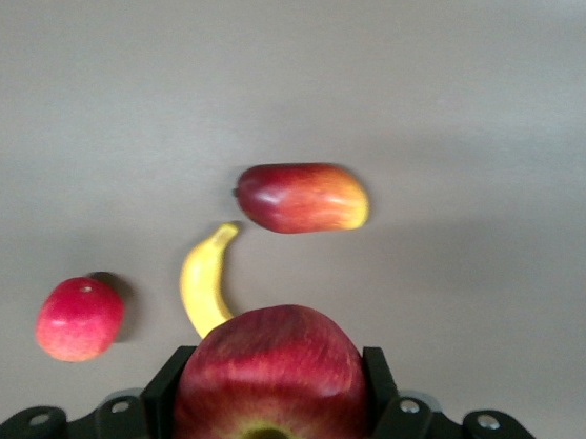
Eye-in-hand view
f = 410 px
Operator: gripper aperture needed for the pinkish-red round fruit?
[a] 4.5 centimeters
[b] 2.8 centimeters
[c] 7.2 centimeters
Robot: c
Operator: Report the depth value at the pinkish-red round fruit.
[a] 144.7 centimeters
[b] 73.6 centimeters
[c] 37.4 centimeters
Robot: c
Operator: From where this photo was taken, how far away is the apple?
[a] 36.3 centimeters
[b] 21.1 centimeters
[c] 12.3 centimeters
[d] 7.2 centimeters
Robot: c
